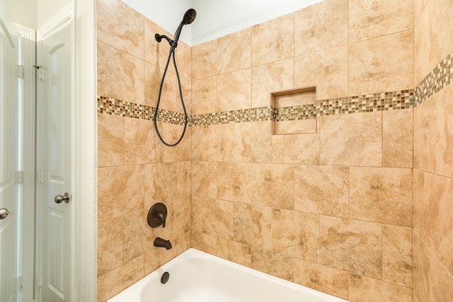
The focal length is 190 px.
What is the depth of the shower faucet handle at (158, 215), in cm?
139.2
